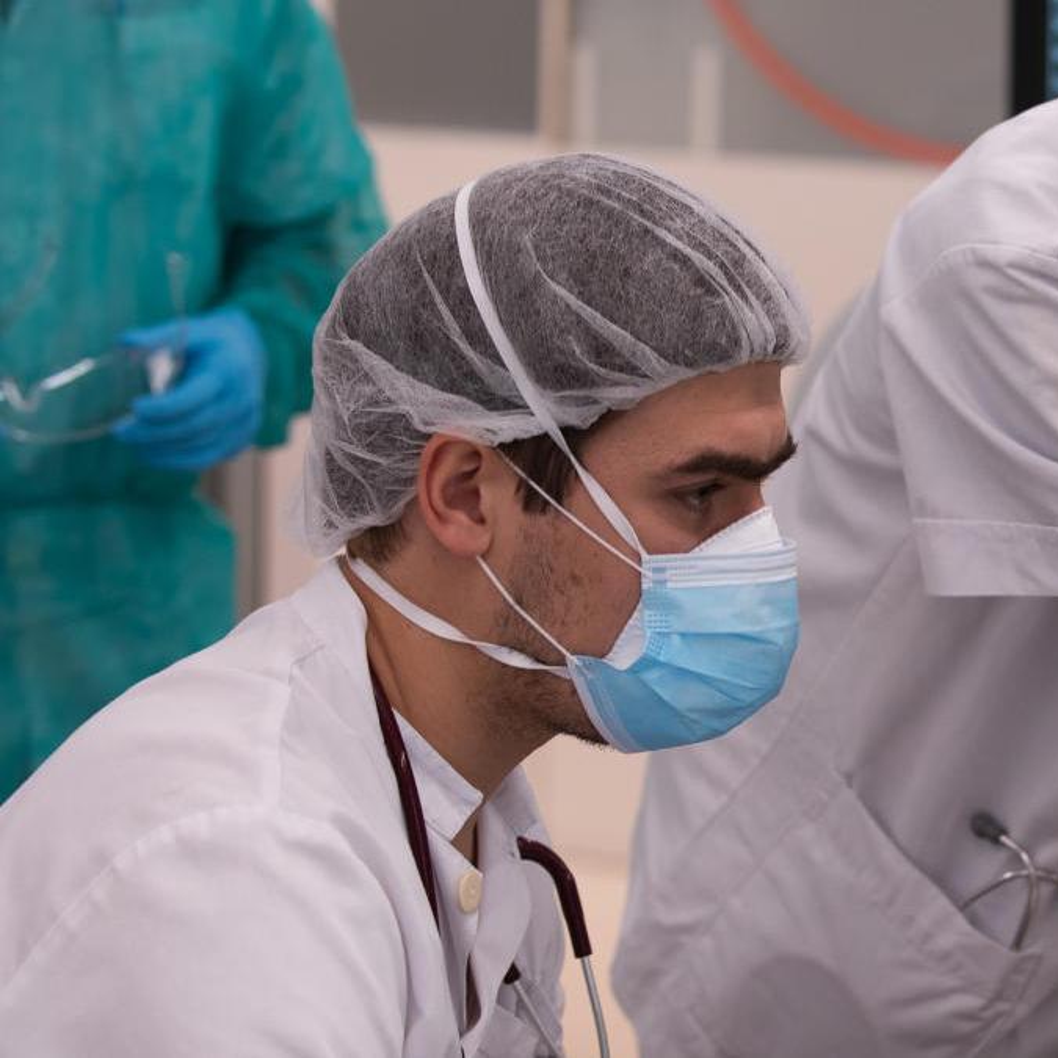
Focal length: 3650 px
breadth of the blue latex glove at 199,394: 0.1 meters.
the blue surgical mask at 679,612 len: 0.3 meters.
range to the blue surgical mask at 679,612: 1.8 meters.
